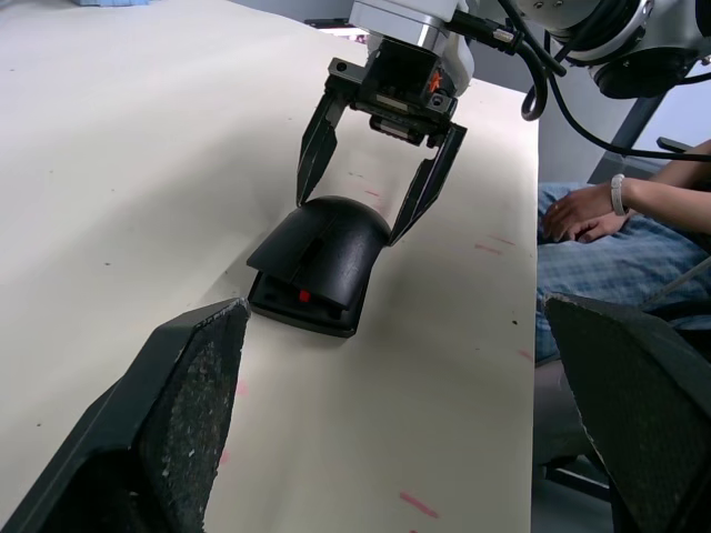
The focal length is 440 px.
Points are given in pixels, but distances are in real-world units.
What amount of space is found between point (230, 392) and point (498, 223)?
30.4 centimetres

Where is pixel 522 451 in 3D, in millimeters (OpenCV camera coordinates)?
(73, 82, 194)

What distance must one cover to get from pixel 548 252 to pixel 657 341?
2.950 ft

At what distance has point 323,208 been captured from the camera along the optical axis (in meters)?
0.254

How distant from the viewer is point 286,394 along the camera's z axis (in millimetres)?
192

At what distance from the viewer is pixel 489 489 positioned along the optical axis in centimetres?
17.7

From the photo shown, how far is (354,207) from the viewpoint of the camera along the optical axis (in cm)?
25.9

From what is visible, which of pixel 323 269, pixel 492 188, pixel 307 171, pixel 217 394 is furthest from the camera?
pixel 492 188

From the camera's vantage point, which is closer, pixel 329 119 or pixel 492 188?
pixel 329 119

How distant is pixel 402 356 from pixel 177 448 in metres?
0.167

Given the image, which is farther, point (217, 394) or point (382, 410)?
point (382, 410)

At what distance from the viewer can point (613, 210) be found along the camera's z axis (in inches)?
32.89

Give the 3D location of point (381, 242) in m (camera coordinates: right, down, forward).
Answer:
(0.013, -0.015, 0.257)

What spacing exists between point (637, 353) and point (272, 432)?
143mm

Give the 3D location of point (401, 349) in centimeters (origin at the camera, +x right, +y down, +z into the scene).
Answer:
(2.2, 4.2, 22.7)

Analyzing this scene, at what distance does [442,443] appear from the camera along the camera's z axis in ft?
0.619

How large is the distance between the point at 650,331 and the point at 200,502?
8.1 cm

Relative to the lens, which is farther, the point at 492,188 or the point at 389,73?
the point at 492,188

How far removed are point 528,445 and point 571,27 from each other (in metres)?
0.271

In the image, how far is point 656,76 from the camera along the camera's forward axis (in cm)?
31.1

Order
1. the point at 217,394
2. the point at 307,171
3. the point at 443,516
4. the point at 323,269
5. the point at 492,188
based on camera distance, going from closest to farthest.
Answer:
the point at 217,394 → the point at 443,516 → the point at 323,269 → the point at 307,171 → the point at 492,188

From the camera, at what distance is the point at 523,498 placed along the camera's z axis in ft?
0.581

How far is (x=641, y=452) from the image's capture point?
2.75 inches
